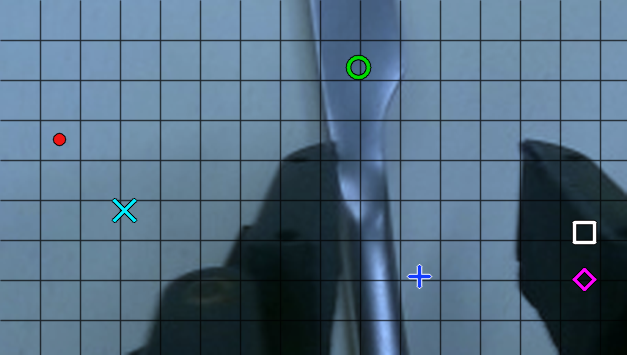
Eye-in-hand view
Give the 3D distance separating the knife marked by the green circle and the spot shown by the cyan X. 6.0 centimetres
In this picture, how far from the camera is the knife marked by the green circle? 14.1 centimetres
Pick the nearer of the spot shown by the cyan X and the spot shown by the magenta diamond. the spot shown by the magenta diamond
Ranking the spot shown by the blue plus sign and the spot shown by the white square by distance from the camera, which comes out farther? the spot shown by the blue plus sign
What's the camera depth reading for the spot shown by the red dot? 12.7 centimetres
